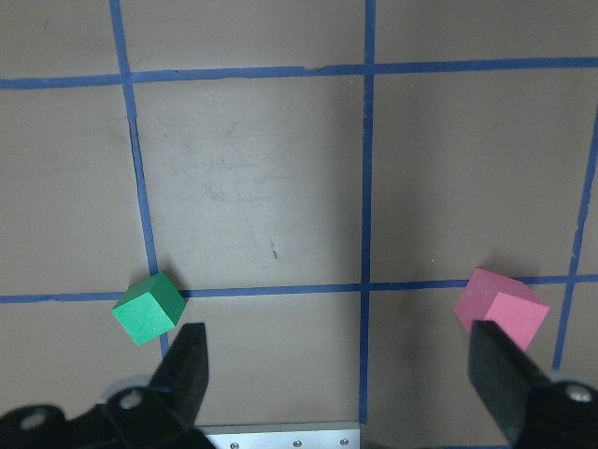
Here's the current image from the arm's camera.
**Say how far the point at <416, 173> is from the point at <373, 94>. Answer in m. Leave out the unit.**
0.094

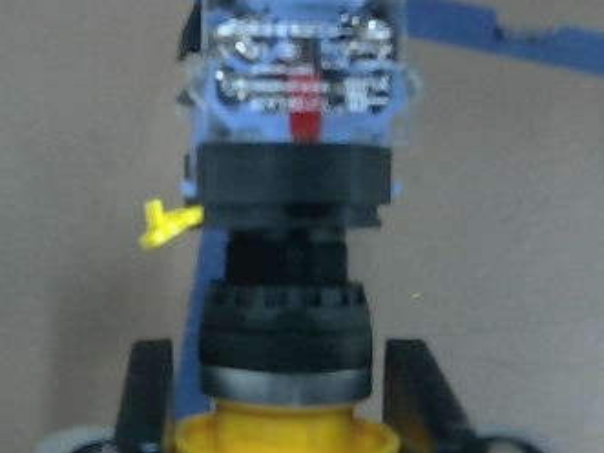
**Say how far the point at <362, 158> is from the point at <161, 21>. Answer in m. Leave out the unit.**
0.073

